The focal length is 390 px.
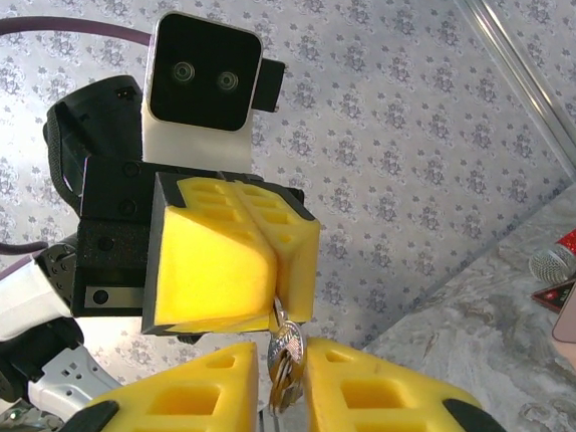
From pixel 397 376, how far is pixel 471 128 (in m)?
0.745

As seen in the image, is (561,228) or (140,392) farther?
(561,228)

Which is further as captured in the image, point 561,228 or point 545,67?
point 545,67

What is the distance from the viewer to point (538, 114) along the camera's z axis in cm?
72.2

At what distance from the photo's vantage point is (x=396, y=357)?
1.976 ft

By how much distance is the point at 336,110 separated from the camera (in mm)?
694

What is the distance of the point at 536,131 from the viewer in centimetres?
73.3

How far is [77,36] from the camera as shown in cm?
64.4

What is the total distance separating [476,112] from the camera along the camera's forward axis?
720 mm

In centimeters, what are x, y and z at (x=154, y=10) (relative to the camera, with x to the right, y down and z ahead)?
(-23.0, -35.3, 65.6)

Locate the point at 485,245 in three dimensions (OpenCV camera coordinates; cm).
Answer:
(36.7, 5.5, 73.9)

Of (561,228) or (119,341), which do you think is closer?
(561,228)

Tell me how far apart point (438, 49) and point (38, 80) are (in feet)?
2.296

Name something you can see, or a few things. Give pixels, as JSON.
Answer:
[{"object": "padlock", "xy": [283, 366]}]

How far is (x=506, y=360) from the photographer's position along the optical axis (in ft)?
1.522

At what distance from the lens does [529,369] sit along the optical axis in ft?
1.423

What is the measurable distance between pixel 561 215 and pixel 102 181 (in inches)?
27.78

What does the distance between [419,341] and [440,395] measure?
22.98 inches
